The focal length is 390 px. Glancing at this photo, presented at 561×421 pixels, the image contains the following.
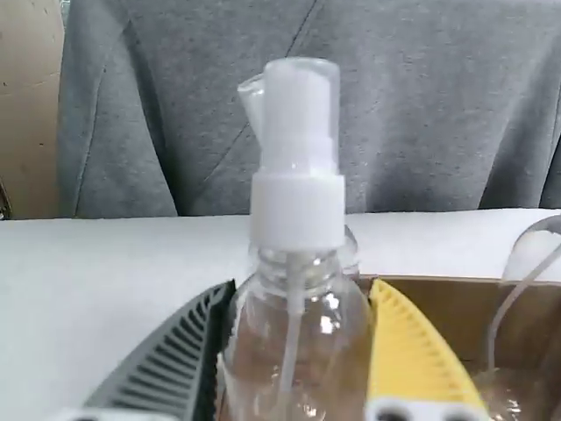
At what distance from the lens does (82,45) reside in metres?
0.289

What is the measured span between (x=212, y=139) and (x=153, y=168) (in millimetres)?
59

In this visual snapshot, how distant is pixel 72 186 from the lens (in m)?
0.356

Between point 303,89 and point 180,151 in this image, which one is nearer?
point 303,89

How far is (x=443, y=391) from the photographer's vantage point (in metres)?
0.080

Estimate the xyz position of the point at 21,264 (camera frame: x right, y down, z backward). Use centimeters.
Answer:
(-19.1, 3.9, -29.1)

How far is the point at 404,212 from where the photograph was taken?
405 millimetres

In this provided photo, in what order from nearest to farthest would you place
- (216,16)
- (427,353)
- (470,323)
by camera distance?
(427,353), (470,323), (216,16)

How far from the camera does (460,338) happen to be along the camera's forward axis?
21.3 cm

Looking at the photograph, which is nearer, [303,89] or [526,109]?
[303,89]

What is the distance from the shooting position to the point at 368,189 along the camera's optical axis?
0.379m

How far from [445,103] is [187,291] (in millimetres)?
264

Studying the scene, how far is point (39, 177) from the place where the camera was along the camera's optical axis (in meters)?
0.799

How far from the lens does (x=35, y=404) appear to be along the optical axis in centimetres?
19.0

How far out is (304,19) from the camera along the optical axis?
0.943 feet

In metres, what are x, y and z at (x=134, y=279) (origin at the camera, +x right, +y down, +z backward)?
(-0.104, 0.048, -0.279)

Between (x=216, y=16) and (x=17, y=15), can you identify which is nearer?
(x=216, y=16)

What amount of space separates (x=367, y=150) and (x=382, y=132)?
0.064 ft

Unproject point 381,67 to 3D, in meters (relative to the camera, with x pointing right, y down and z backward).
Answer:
(0.078, -0.112, -0.310)

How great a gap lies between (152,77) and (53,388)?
0.225 metres

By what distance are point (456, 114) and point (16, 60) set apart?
748 mm

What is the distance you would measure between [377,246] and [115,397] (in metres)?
0.287

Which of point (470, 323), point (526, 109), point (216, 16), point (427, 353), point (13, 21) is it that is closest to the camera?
point (427, 353)
